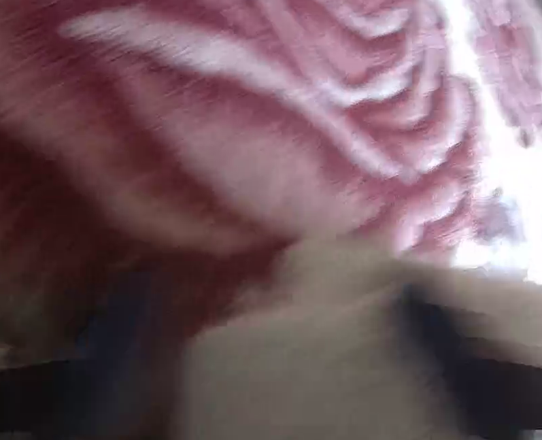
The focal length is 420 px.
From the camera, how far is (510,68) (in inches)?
18.54

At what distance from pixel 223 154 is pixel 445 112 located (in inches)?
8.82

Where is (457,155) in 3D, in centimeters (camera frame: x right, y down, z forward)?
(14.7, -4.7, 30.9)

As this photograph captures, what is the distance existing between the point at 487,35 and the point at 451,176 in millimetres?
258

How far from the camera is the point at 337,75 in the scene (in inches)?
8.24

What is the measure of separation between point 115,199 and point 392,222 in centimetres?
15.8

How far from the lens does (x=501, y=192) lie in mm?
379

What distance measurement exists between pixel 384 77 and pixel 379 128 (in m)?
0.038

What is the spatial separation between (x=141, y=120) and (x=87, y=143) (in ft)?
0.069

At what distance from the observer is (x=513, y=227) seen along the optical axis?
40.1cm

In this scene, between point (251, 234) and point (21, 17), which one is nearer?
point (21, 17)

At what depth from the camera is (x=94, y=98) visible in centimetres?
11.7

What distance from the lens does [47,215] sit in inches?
4.30

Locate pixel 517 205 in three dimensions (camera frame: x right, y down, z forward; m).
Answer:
(0.275, -0.008, 0.417)

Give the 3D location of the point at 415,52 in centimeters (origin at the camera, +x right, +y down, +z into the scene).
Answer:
(10.7, -12.0, 28.1)

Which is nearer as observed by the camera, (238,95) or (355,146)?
(238,95)

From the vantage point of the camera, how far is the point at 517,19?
563 millimetres

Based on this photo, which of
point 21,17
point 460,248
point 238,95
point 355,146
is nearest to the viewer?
point 21,17

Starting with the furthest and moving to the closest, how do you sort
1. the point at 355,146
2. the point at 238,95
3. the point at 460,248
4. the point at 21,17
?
the point at 460,248 → the point at 355,146 → the point at 238,95 → the point at 21,17

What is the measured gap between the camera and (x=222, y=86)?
15.3cm

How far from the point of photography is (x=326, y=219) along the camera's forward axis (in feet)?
0.627

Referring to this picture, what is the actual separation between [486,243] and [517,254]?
0.347ft

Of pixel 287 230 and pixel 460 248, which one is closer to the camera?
pixel 287 230
